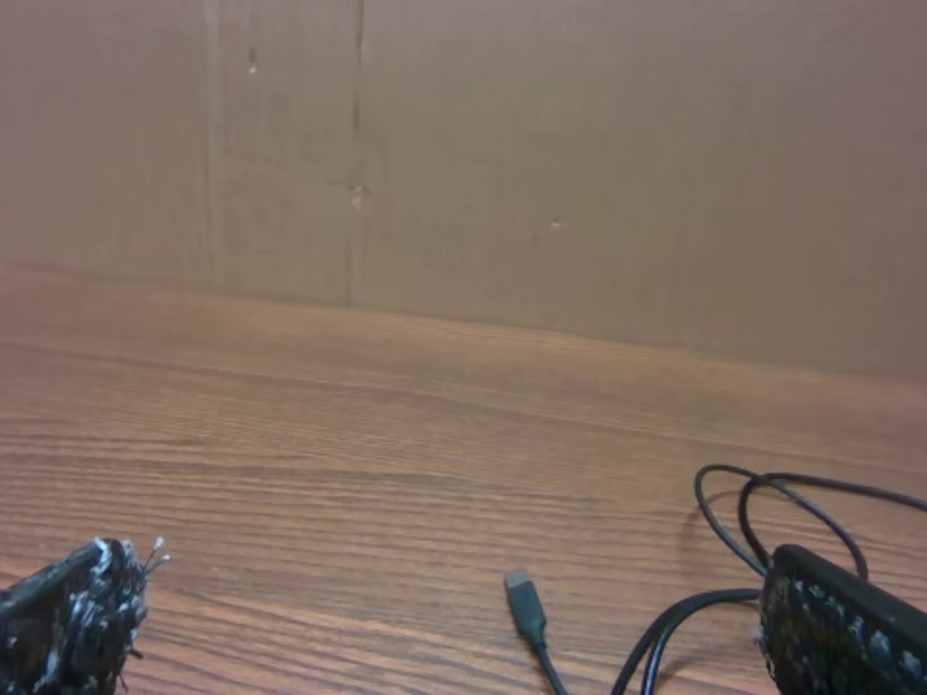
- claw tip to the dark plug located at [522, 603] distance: 24.1 cm.
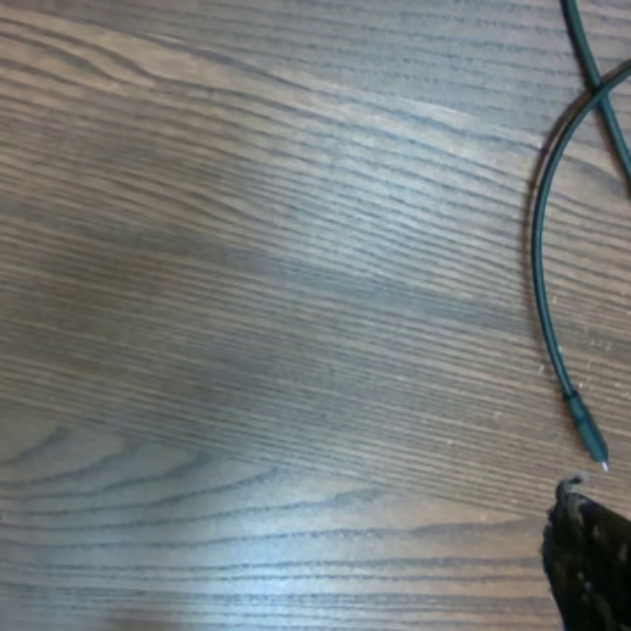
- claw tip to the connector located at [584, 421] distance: 20.4 cm.
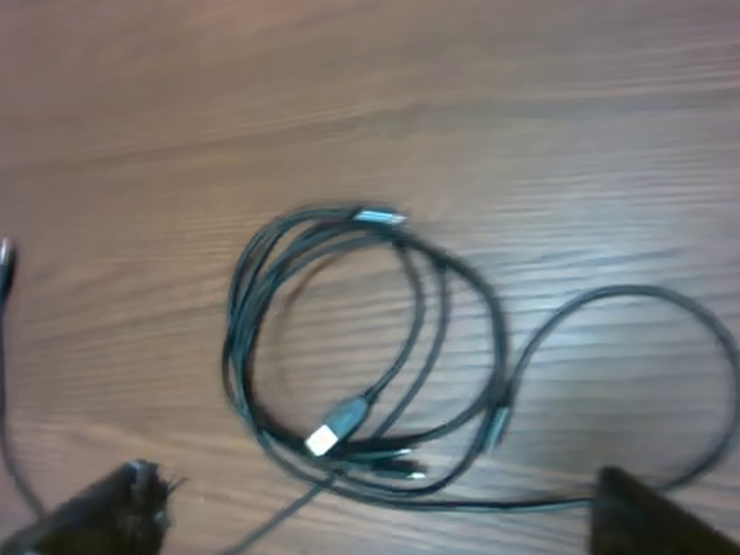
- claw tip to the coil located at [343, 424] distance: 24.6 cm.
